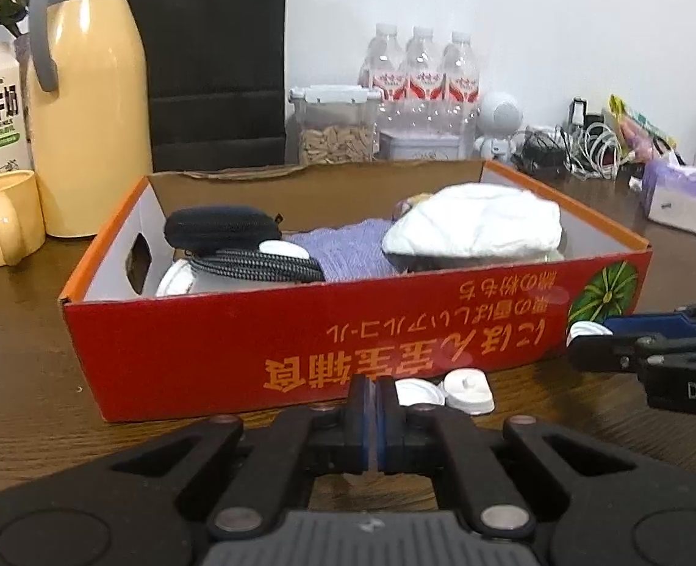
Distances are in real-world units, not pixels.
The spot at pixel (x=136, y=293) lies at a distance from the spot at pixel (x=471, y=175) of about 12.9 in.
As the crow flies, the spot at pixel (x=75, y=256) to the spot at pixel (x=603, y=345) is 16.9 in.
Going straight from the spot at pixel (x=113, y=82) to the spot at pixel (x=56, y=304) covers 9.0 in.
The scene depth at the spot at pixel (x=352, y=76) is 26.2 in.
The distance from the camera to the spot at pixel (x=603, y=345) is 7.4 in.
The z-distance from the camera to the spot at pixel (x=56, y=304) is 11.9 in.
